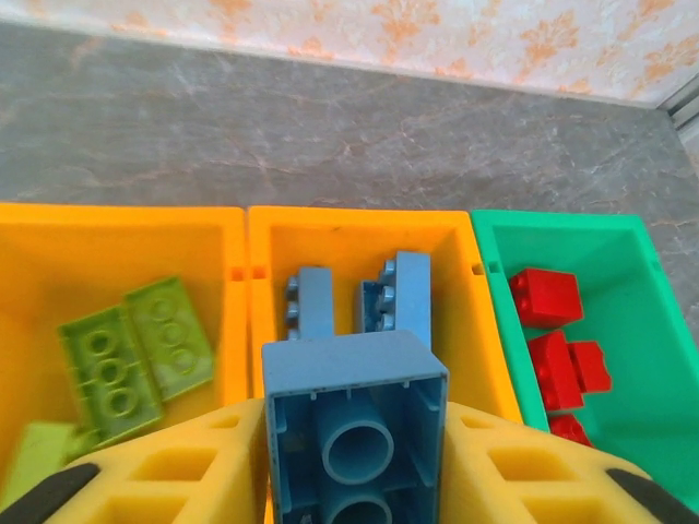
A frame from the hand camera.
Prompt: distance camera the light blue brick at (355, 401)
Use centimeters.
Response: Maybe 7.8cm.

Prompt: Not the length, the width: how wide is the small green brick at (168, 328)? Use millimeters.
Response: 30mm, roughly.

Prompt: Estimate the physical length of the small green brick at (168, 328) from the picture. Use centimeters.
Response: 6.2cm or so.

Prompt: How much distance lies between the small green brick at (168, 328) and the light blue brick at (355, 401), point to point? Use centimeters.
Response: About 18.3cm apart.

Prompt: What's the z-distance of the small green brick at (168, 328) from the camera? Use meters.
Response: I'd estimate 0.232m.

